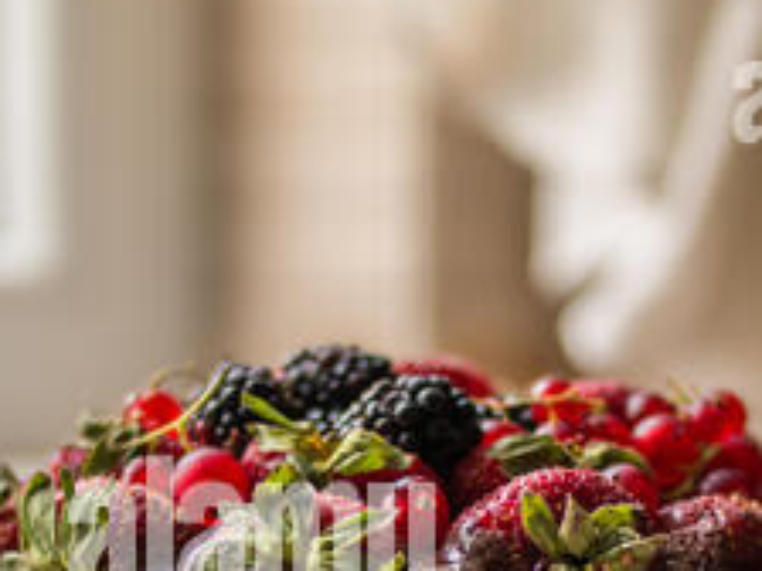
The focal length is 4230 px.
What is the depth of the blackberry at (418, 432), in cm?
69.2
